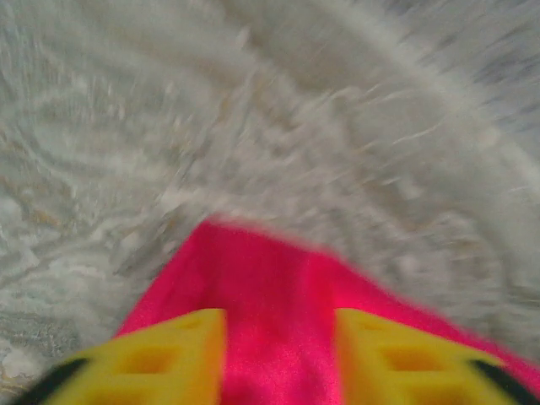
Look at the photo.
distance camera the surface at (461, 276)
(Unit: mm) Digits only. 306
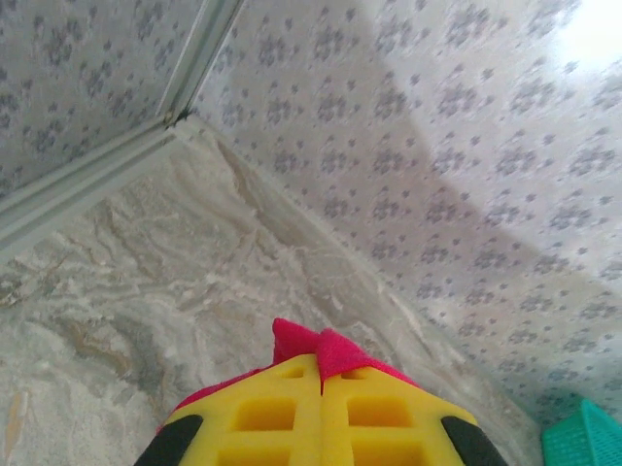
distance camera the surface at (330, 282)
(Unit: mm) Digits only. 610
